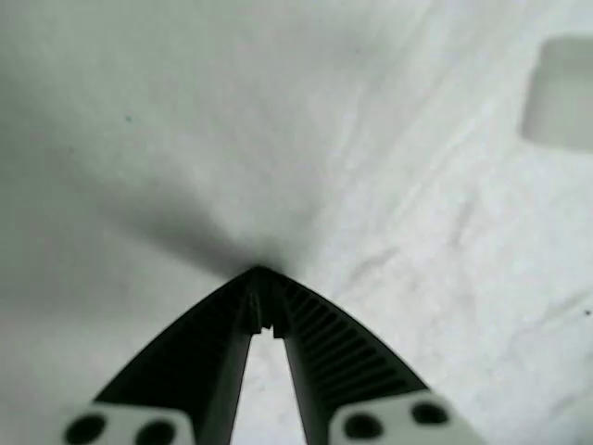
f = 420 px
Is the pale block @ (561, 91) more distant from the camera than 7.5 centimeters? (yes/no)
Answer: Yes
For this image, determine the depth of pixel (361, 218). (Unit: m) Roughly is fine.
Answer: I'd estimate 0.14 meters.
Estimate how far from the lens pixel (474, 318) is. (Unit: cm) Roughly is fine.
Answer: I'd say 17 centimeters.
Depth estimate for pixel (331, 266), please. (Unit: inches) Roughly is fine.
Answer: 6 inches from the camera.
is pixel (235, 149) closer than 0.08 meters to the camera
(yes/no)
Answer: No
